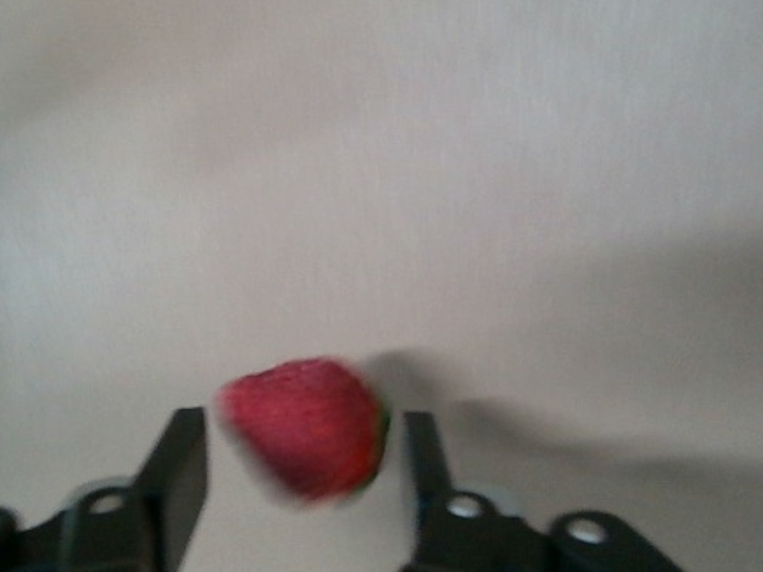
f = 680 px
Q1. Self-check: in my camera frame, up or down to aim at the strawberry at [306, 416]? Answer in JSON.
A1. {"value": "up"}

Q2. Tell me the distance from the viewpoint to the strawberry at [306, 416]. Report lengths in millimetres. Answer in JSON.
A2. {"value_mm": 157}

